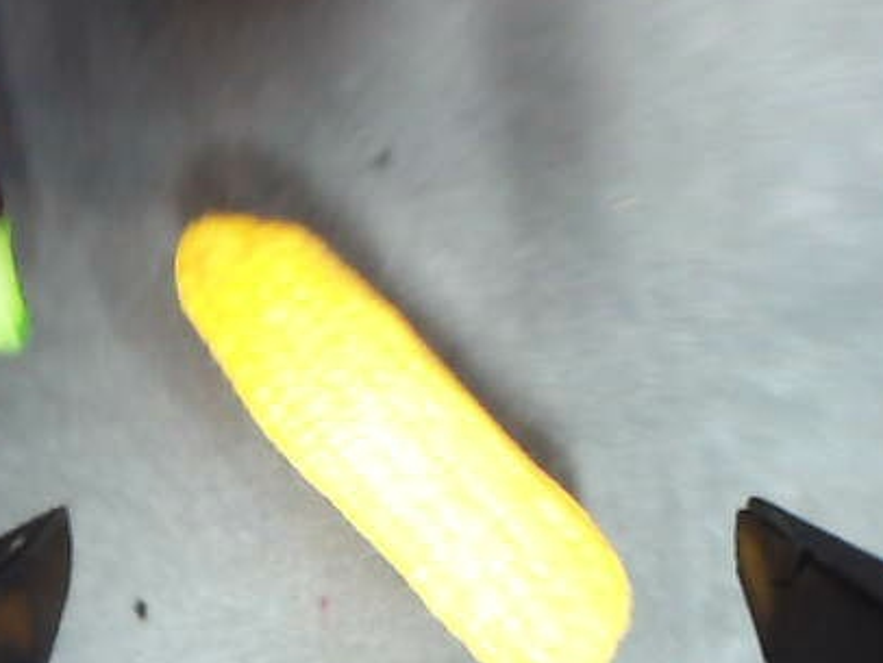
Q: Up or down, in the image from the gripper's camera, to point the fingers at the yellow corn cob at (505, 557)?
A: The answer is down.
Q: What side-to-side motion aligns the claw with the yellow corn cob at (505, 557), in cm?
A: Close to 2.1 cm right.
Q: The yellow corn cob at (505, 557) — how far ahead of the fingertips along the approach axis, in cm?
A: Roughly 6.5 cm ahead of the tips.
